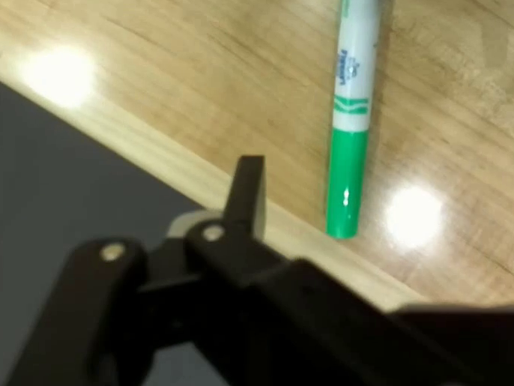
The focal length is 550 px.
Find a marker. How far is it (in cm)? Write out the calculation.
Position in the image: (358, 57)
Opposite edges: (337, 51), (377, 55)
Apparent size = √((377 − 337)² + (55 − 51)²) = 40 px
Physical size ≈ 1.5 cm
Depth = focal length × physical size ÷ apparent size = 550 × 1.5 ÷ 40 = 20.6 cm
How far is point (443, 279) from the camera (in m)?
0.243
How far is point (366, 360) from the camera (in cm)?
7.3
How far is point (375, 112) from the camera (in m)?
0.223
